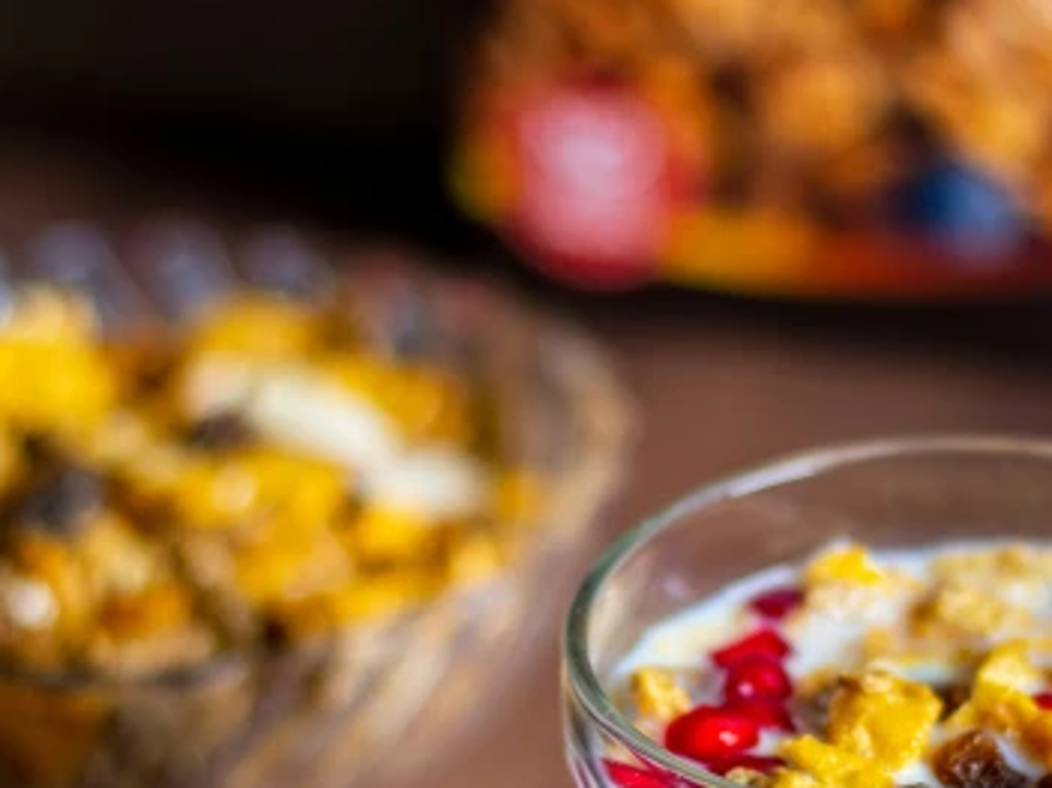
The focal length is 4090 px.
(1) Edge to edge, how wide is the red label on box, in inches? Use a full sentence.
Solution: The breadth of the red label on box is about 1.3 in.
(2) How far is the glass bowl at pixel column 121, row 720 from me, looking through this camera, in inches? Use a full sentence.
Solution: From where the picture was taken, the glass bowl at pixel column 121, row 720 is about 20.3 in away.
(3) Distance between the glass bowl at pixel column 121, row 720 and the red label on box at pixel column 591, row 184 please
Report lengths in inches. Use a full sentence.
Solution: The segment joining the glass bowl at pixel column 121, row 720 and the red label on box at pixel column 591, row 184 has a length of 7.9 in.
